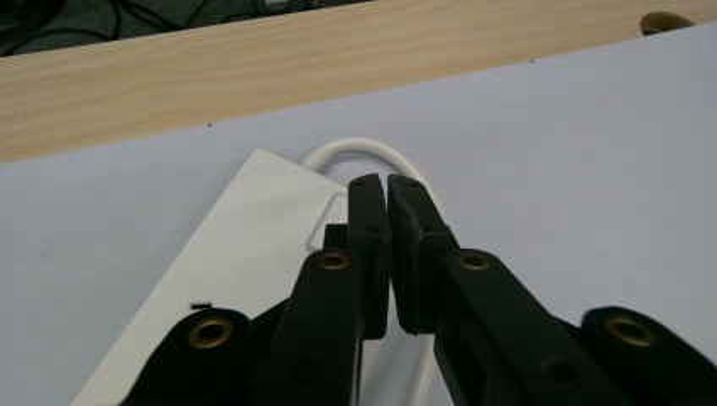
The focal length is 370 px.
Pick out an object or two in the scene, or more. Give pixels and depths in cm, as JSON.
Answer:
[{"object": "flat white power strip", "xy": [254, 229], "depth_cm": 15.0}]

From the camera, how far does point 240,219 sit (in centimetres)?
15.1

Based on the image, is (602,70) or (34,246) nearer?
(34,246)

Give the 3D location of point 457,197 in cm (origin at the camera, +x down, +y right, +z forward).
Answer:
(-0.3, 5.1, 18.8)

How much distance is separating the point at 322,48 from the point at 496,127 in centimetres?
13.2

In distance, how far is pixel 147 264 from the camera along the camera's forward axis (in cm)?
16.5

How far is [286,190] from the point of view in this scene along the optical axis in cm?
15.8

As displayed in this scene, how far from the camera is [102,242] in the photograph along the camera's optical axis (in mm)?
168

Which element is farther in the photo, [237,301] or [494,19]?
[494,19]

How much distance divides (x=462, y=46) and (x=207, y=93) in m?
0.180

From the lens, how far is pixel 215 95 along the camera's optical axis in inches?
9.20

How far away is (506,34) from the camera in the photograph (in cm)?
27.3

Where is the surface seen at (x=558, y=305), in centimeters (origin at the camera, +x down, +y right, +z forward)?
(4.7, 9.2, 16.8)

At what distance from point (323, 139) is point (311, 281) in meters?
0.138

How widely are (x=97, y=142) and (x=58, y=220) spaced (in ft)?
0.204

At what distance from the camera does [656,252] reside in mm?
182

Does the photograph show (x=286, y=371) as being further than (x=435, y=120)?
No

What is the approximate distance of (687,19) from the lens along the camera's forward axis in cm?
29.0
